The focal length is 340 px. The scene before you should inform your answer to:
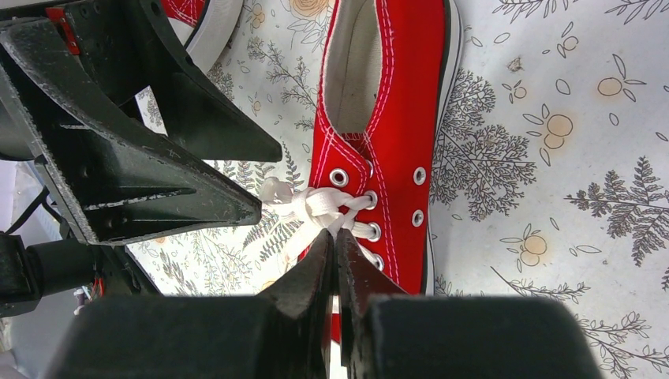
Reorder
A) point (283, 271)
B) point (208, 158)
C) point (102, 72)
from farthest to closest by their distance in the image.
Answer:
point (283, 271)
point (208, 158)
point (102, 72)

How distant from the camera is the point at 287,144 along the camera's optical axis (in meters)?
0.255

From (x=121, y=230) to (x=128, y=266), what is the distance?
281 millimetres

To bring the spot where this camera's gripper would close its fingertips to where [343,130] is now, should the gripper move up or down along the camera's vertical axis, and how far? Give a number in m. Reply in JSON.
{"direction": "up", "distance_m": 0.050}

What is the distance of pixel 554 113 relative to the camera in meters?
0.163

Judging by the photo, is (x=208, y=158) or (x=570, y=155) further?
(x=208, y=158)

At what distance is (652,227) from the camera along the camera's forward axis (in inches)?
5.81

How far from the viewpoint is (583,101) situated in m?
0.156

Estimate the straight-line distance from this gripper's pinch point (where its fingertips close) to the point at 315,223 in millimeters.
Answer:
19

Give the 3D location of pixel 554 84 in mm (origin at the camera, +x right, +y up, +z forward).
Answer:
(104, 52, 162)

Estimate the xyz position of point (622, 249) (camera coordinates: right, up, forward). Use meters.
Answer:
(0.130, -0.025, 0.154)

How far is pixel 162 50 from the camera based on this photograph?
189mm

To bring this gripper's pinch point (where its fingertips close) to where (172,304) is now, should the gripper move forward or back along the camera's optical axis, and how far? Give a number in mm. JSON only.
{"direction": "back", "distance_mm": 115}

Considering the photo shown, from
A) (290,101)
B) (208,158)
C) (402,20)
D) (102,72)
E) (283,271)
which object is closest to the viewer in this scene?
(402,20)

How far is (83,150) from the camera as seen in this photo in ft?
0.497

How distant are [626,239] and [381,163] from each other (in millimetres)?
116

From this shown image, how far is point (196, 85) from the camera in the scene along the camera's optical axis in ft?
0.655

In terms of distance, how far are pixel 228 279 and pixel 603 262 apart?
27.3cm

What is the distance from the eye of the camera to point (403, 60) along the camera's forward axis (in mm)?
150

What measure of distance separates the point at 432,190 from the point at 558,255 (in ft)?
0.231

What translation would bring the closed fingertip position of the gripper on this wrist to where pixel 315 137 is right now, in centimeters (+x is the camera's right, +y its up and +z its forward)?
(-1.0, 4.5, 1.8)

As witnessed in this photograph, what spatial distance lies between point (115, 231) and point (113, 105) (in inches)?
2.56

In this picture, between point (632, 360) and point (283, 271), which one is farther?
point (283, 271)

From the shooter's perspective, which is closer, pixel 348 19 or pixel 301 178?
pixel 348 19

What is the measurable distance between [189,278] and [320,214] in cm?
23.9

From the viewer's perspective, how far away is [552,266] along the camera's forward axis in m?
0.169

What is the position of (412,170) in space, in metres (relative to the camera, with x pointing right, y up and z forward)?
(0.036, 0.011, 0.165)
